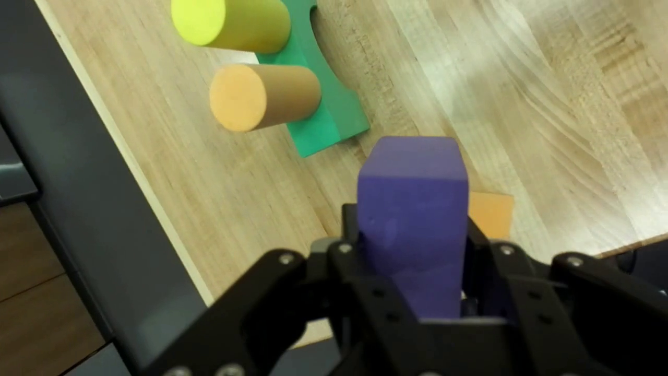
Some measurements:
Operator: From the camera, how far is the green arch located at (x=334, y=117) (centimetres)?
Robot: 28.2 centimetres
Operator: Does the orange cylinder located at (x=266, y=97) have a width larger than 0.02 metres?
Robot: Yes
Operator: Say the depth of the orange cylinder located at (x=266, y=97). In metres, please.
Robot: 0.207 metres
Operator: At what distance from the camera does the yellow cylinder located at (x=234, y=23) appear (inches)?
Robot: 8.4 inches
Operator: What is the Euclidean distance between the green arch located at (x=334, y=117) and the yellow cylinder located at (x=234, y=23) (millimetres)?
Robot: 96 millimetres
